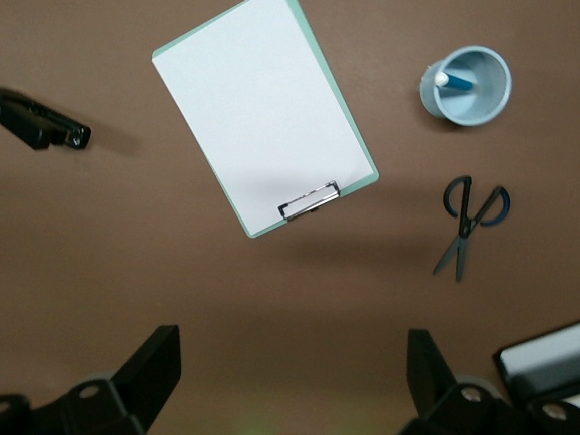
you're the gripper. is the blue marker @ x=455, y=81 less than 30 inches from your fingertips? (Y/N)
Y

